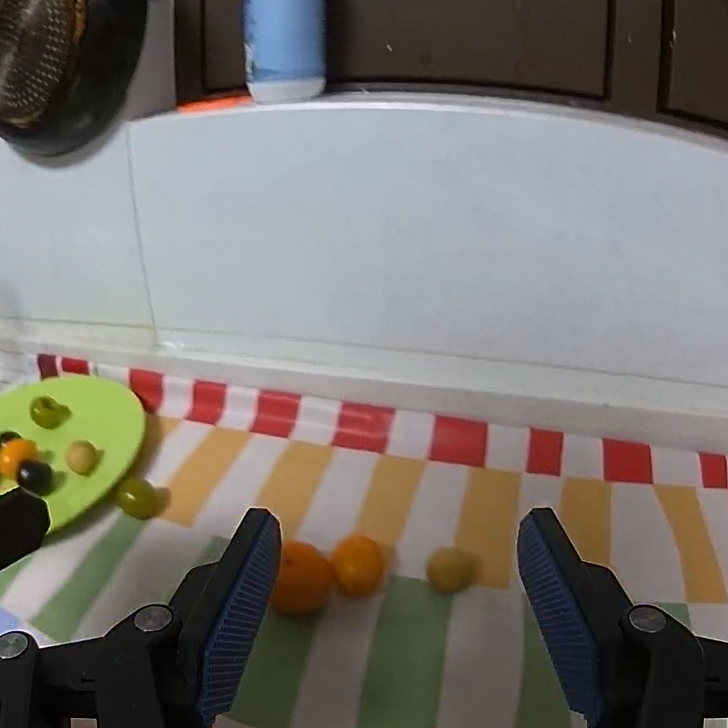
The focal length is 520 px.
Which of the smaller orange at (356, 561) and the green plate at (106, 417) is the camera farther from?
The green plate lies farther out.
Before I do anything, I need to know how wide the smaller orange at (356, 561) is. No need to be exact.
Looks like 3 centimetres.
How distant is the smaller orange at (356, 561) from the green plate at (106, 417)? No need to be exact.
Roughly 27 centimetres in a straight line.
